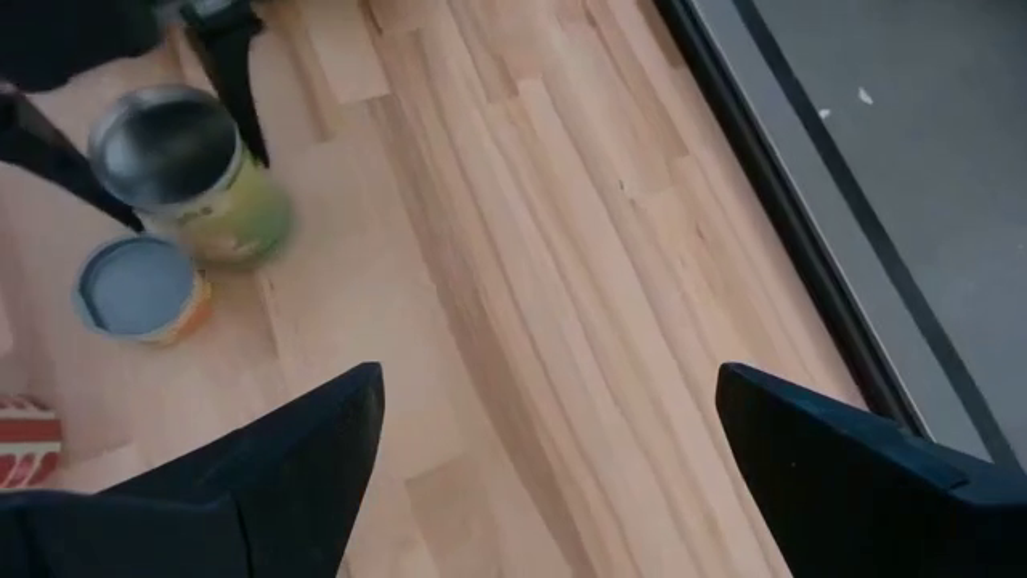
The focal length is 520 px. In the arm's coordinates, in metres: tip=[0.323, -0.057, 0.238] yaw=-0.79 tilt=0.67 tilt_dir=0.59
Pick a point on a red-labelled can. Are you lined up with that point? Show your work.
Red-labelled can: pixel (29, 424)
Where the gripper would land, going straight down: (470, 429)
Gap right in the picture ≈ -0.246 m
Gap up in the picture ≈ -0.001 m
Picture right, in the arm's axes = (cos(yaw), sin(yaw)) = (cos(-0.79), sin(-0.79)) = (0.704, -0.710)
Picture up, in the arm's axes = (-sin(yaw), cos(yaw)) = (0.710, 0.704)
Move = gap right × picture right + gap up × picture up = -0.246 × (0.704, -0.710) + (-0.001) × (0.710, 0.704) = (-0.174, 0.174) m
Goal = tip + move = (0.323, -0.057) + (-0.174, 0.174) = (0.149, 0.117) m
Length of the move = √((-0.174)² + 0.174²) = 0.246 m
Lined up (within 0.02 m)? 0.246 ≥ 0.02, so no
